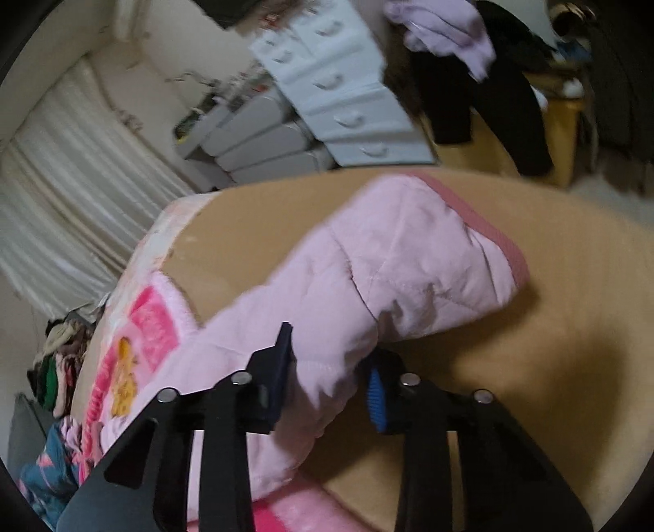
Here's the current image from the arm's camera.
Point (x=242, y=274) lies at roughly 27 centimetres from the camera.
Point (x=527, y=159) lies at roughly 46 centimetres from the camera.
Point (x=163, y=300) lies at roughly 37 centimetres from the camera.
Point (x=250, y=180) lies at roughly 186 centimetres from the camera.
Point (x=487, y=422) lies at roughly 5 centimetres from the camera.
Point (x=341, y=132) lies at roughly 102 centimetres from the camera.
